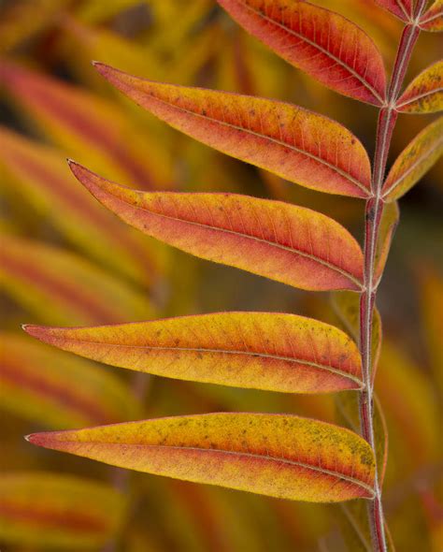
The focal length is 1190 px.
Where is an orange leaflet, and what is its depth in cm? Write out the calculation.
Position in the image: (235, 452)
Edges: (30, 435), (372, 466)
Size in the image = √((372 - 30)² + (466 - 435)²) = 343 px
Real size ≈ 6.3 cm
Distance = focal length × real size / size in the image = 1190 × 6.3 / 343 = 21.9 cm
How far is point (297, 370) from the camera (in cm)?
22.0
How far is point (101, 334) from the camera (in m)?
0.212
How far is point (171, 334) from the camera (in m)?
0.217
